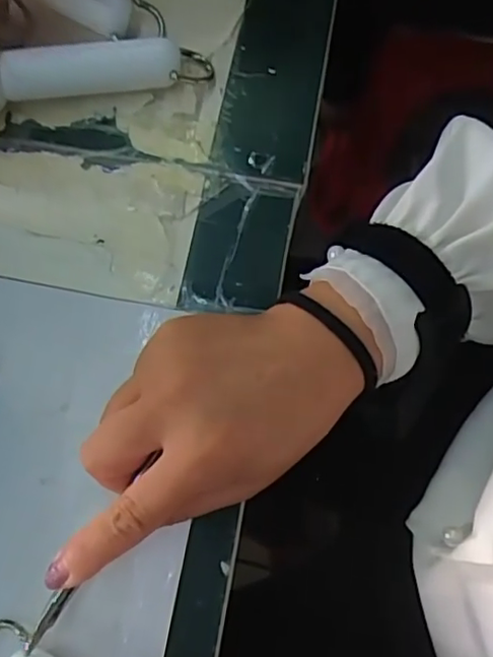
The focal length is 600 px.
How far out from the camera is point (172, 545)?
0.887 feet

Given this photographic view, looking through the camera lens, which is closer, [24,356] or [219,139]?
[24,356]

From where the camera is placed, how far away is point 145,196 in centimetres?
32.1

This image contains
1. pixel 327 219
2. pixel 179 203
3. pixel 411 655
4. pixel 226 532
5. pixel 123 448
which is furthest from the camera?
pixel 327 219

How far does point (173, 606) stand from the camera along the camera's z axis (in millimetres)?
264

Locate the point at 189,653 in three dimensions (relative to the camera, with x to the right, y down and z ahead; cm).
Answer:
(-2.5, 14.3, 26.0)

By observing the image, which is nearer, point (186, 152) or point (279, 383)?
point (279, 383)

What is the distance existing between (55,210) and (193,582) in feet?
0.65

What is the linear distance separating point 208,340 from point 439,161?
0.14 m

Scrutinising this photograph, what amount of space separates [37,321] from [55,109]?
12.3cm

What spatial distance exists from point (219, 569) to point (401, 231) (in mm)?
178

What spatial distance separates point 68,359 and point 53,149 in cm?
11.9

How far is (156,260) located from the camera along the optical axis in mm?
311

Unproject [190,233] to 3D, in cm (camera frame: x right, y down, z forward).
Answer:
(-3.0, -5.0, 31.6)

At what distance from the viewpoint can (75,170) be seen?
0.33 m

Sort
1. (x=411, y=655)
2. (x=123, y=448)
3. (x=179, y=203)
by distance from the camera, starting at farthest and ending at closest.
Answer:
(x=411, y=655) > (x=179, y=203) > (x=123, y=448)

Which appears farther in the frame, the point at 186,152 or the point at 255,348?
the point at 186,152

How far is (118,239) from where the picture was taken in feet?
1.03

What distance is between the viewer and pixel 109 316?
0.990 ft

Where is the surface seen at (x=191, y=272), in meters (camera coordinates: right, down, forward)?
(-0.029, -0.029, 0.311)

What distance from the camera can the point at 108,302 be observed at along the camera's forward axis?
303 mm

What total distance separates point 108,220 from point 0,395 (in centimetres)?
10.5

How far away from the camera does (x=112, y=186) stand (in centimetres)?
32.3
